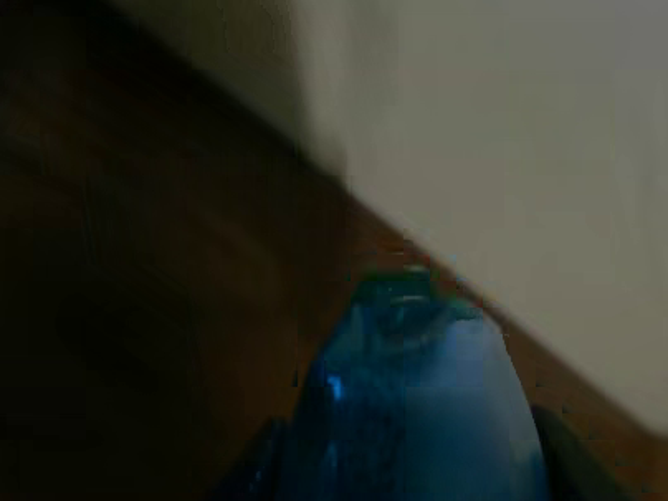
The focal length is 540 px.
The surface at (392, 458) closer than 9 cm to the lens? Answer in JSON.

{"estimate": true}

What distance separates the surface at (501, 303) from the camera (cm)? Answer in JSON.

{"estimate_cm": 35.0}

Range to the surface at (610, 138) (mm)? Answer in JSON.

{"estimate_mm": 186}

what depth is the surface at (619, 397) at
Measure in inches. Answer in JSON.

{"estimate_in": 18.6}

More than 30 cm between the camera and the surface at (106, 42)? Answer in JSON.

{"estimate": false}

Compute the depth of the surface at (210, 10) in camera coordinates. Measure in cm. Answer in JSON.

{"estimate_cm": 19.1}

